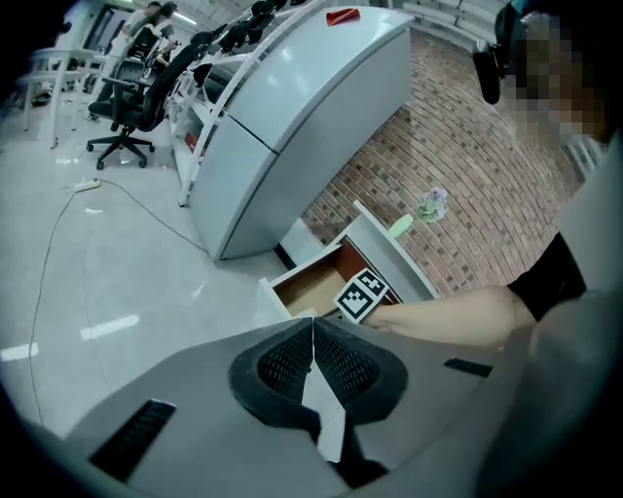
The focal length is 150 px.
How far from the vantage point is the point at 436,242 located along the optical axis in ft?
2.513

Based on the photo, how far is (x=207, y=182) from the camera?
693 mm

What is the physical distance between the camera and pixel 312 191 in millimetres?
920

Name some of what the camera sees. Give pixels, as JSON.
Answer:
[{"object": "floor", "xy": [97, 292]}]

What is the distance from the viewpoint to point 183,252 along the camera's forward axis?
72.2 centimetres

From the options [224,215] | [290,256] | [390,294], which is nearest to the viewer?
[390,294]

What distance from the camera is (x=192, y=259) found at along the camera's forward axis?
0.737 metres

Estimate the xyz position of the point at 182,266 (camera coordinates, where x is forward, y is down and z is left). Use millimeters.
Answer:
(678, 107, 739)

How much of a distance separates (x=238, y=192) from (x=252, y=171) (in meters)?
0.119

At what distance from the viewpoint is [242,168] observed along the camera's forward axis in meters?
0.546

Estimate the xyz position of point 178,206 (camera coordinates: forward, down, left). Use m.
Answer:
(0.857, -0.311, 0.997)

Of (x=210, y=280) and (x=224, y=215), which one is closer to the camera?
(x=224, y=215)

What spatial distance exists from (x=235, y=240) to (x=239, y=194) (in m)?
0.302

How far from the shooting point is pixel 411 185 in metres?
0.790

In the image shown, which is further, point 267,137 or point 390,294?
point 267,137

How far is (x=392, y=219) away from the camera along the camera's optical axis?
87.8 centimetres

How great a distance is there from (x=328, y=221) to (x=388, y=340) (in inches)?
41.30

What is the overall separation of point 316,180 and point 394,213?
1.766 ft
